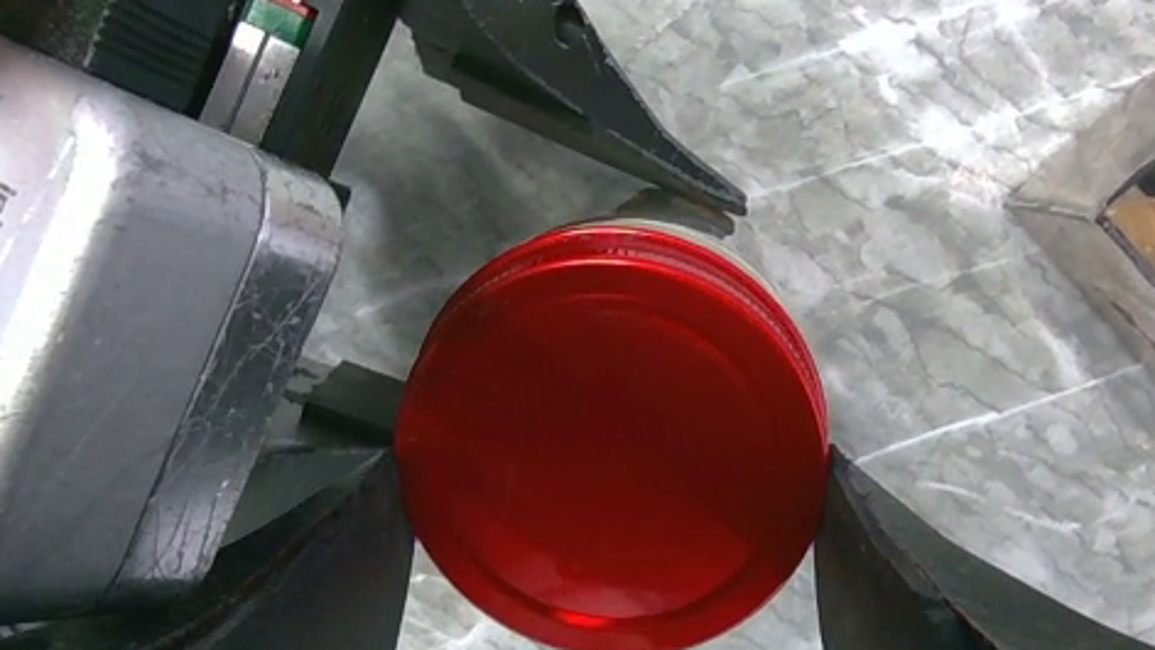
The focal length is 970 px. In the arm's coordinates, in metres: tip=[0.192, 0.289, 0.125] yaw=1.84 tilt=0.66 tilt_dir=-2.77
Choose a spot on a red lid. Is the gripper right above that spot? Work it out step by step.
Red lid: at (611, 425)
Going straight down, the gripper lands at: (608, 478)
Error right in the image ~ 0.002 m
Error up in the image ~ 0.012 m
Image right, in the arm's axes = (cos(yaw), sin(yaw)) = (cos(1.84), sin(1.84)) = (-0.266, 0.964)
Image up, in the arm's axes = (-sin(yaw), cos(yaw)) = (-0.964, -0.266)
Move = error right * image right + error up * image up = 0.002 * (-0.266, 0.964) + 0.012 * (-0.964, -0.266) = (-0.012, -0.001) m
Target = tip + move = (0.192, 0.289) + (-0.012, -0.001) = (0.180, 0.288) m
Length of the move = sqrt((-0.012)**2 + (-0.001)**2) = 0.012 m
Lined up (within 0.02 m)? 0.012 < 0.02, so yes
